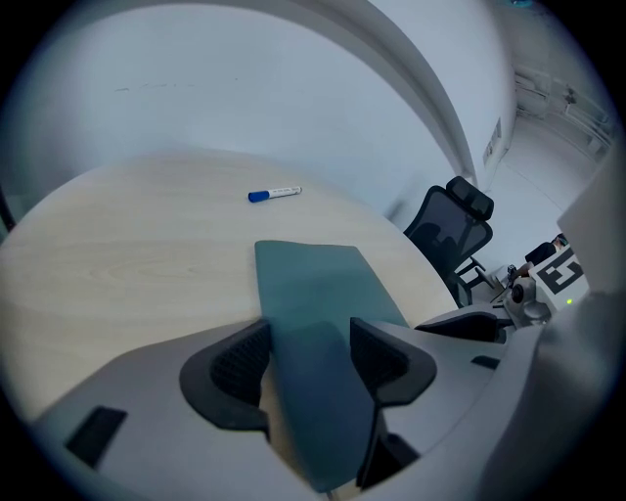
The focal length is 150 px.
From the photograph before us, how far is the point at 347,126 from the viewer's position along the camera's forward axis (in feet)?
2.048

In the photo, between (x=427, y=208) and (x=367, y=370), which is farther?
(x=427, y=208)

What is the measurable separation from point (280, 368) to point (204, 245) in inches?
5.90

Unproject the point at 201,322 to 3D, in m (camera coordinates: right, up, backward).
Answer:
(-0.090, -0.059, -0.095)

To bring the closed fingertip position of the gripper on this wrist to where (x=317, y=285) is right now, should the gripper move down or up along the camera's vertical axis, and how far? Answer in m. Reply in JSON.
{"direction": "up", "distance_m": 0.020}

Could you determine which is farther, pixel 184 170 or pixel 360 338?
pixel 184 170

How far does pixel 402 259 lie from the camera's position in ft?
0.984

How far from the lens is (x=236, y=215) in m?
0.208

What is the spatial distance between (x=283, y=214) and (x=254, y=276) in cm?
14.3

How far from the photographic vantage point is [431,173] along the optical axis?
44.57 inches

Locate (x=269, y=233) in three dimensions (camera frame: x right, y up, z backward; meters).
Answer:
(-0.063, 0.022, -0.205)

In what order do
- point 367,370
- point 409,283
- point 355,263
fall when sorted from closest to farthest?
point 367,370, point 355,263, point 409,283

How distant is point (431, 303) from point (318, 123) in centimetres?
79.8

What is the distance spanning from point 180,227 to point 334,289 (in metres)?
0.202

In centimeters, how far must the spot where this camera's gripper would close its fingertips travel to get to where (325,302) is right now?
1.6

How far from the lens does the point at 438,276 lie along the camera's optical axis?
0.322m

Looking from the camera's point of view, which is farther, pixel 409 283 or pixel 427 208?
pixel 427 208

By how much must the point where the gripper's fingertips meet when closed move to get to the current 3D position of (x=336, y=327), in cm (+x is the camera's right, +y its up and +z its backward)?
(1.2, -1.3, -0.5)

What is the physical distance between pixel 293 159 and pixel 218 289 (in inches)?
28.14

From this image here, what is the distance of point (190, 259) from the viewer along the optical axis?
0.129 m

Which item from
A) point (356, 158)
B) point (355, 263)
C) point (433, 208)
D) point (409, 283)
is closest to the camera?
point (355, 263)

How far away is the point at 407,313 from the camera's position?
0.180 m

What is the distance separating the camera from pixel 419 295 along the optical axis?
0.738ft

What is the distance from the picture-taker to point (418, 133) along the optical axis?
2.543 feet

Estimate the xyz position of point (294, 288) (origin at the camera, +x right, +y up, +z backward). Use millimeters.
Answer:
(-16, -34, -124)

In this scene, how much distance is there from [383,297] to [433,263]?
1.124 m

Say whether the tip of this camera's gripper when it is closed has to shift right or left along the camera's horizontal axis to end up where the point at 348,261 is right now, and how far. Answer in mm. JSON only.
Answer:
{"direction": "right", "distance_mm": 32}
